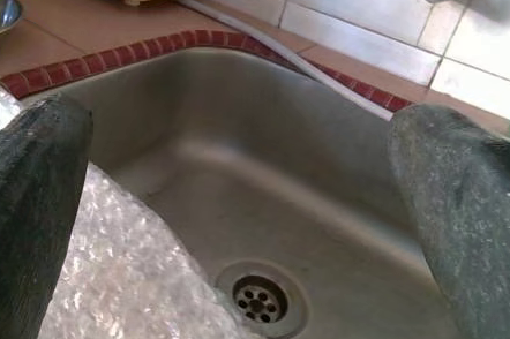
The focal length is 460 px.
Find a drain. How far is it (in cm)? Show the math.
Location: (267, 296)
Edge pixels: (236, 264), (298, 331)
Span in the image = √((298 − 236)² + (331 − 264)²) = 91 px
Actual span ≈ 8.1 cm
Depth = focal length × actual span ÷ span in the image = 460 × 8.1 ÷ 91 = 40.9 cm
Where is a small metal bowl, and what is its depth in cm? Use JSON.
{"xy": [0, 10], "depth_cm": 37.5}
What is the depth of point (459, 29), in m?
0.467
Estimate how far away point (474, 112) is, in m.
0.459
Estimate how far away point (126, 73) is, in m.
0.430
